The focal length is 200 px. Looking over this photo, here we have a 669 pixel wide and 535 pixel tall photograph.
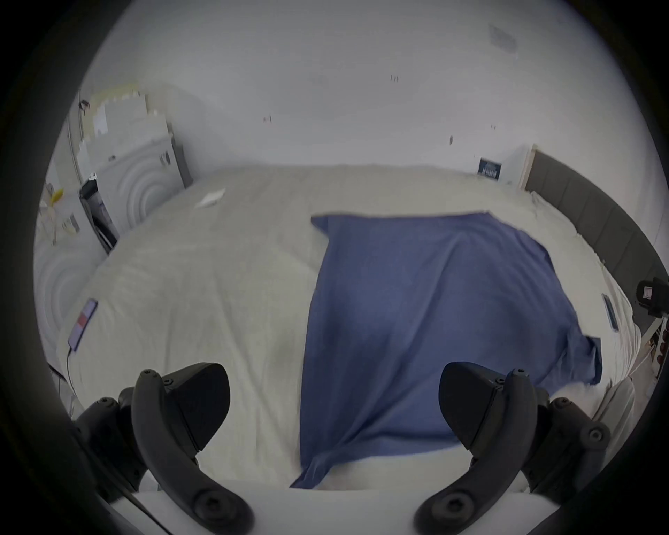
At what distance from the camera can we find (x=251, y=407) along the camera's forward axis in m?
0.18

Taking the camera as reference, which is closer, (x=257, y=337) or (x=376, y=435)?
(x=376, y=435)

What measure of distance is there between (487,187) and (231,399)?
3.760 ft

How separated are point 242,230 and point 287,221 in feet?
0.37

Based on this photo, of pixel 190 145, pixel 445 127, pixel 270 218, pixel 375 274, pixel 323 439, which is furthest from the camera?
pixel 190 145

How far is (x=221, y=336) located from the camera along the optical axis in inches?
9.75

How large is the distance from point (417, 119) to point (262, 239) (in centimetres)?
95.8

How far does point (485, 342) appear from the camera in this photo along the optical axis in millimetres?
228

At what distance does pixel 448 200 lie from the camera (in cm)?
56.6

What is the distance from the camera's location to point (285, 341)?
24.9 centimetres

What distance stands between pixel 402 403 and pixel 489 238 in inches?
17.23

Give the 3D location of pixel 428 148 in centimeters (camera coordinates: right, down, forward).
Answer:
(49.7, -63.8, 85.0)

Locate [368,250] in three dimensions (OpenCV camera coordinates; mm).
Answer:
(64, -33, 371)

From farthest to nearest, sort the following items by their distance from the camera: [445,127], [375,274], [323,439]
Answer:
[445,127]
[375,274]
[323,439]

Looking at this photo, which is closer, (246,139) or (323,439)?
(323,439)

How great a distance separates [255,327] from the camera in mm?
263

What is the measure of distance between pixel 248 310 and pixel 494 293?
1.419 feet

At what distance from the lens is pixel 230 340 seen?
245mm

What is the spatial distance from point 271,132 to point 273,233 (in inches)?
31.32

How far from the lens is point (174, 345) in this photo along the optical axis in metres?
0.23

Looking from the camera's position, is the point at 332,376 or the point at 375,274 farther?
the point at 375,274

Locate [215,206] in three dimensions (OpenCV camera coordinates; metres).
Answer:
(-0.395, -0.205, 0.558)

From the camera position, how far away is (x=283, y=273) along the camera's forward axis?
337mm
